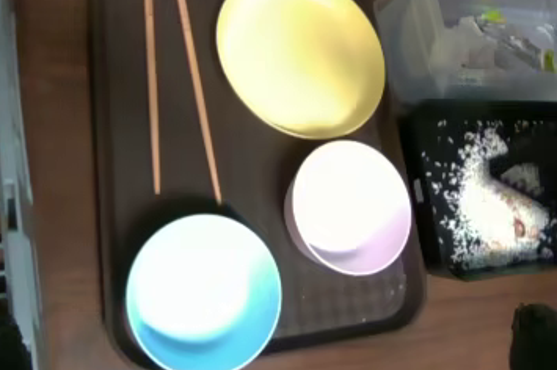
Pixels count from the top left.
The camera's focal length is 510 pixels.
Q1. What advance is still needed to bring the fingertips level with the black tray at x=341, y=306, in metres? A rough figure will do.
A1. Something like 0.29 m.

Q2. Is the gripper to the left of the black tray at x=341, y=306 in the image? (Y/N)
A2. Y

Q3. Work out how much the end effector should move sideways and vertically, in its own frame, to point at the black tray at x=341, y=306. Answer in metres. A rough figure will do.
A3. Move 0.08 m to the right and 0.26 m down.

